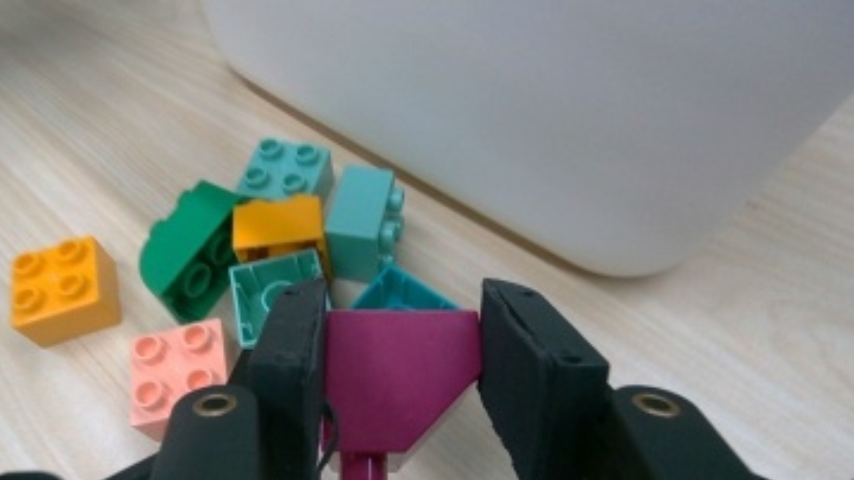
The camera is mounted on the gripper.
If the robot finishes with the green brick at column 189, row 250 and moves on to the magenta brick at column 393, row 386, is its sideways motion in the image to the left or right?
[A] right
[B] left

[A] right

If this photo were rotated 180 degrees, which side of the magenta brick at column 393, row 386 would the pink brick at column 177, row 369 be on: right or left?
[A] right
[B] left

[A] right

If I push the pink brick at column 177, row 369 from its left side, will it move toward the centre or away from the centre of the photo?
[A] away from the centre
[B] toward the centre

[B] toward the centre

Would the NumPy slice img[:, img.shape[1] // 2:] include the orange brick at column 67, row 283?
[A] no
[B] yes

[A] no

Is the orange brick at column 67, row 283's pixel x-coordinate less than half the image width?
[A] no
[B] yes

[B] yes

